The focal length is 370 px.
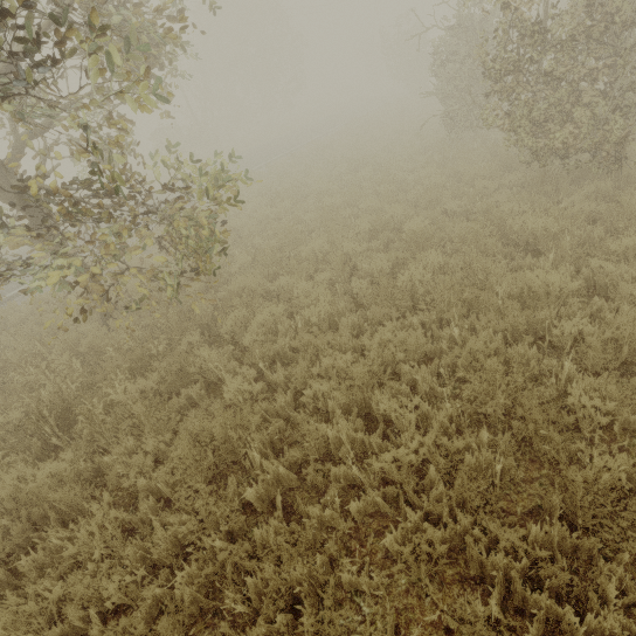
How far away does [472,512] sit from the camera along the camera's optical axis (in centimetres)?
326

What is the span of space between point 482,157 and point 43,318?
12116 millimetres

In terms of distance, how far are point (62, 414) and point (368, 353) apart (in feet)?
14.7

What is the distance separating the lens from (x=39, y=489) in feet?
14.4

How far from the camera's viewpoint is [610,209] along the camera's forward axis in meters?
5.92

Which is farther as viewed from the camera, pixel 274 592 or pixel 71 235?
pixel 71 235

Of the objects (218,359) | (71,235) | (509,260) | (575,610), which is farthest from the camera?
(509,260)

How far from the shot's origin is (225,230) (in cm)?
602

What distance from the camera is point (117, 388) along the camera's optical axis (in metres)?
5.36

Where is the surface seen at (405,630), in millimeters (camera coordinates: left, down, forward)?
(-639, 2269, 2743)

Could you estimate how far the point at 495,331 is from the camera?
471cm

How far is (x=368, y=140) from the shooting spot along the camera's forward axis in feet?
59.3

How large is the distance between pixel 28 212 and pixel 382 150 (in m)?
12.9

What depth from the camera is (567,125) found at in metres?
6.69

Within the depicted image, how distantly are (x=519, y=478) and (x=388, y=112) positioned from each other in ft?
88.7

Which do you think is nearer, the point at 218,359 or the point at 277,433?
the point at 277,433

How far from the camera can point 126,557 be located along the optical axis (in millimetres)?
3616

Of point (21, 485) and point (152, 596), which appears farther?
point (21, 485)

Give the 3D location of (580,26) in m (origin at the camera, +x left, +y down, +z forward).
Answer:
(-4.45, -4.95, 6.08)

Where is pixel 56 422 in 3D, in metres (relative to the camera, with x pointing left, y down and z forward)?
(3.58, 1.43, 5.31)

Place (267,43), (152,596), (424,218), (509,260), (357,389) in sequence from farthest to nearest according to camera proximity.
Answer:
(267,43) → (424,218) → (509,260) → (357,389) → (152,596)
